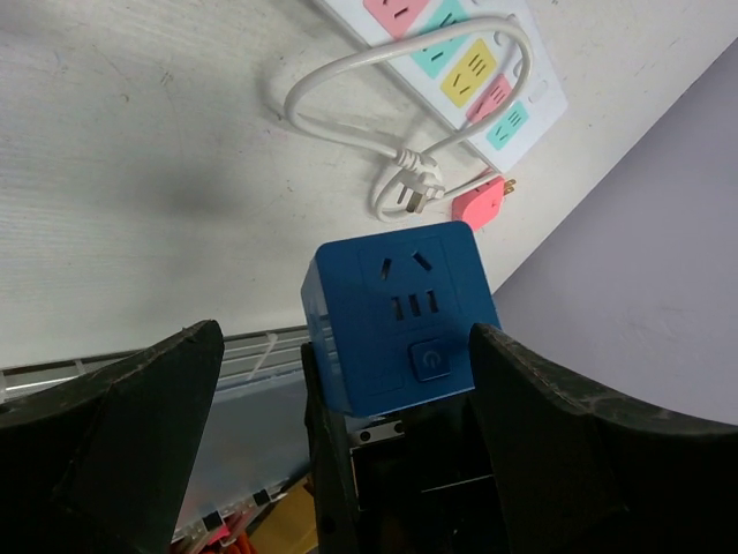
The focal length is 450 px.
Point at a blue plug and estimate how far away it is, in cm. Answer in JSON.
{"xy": [393, 300], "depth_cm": 15.2}
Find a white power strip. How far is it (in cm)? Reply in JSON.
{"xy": [462, 77], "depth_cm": 27.0}
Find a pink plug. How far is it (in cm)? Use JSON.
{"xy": [477, 207], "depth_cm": 45.4}
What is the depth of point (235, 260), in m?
0.325
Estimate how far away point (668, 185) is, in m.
0.657
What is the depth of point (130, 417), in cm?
9.3
